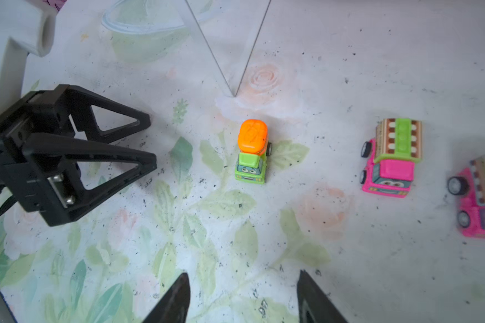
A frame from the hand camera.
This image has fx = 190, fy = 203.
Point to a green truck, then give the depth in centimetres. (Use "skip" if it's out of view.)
<251, 153>, 16.3 centimeters
